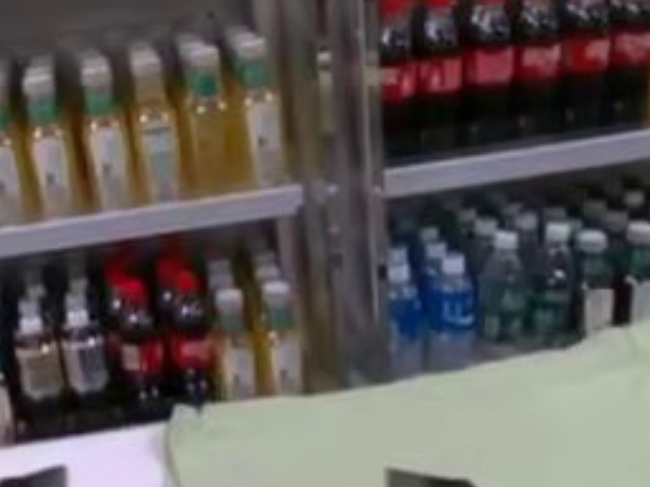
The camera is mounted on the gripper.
i need the depth for point column 415, row 229
Use feet. Just the number.
4.6

Let me know the depth of point column 448, row 242. Use feet. Just the number.
4.5

What's the spatial distance between point column 448, row 242 and point column 394, row 155, in feet? Just the number.
0.7

Work out which of point column 69, row 295 and point column 308, row 445 is closer to the camera.
point column 308, row 445

How far away from the viewer does point column 394, row 155 sit, in feet? Just the number.
4.0

What's the range from the camera to point column 633, row 442, in feet? Just the number.
1.4

Please compute the straight-line distance between point column 173, row 201 and point column 415, row 229. Use feet. Just the number.
1.4

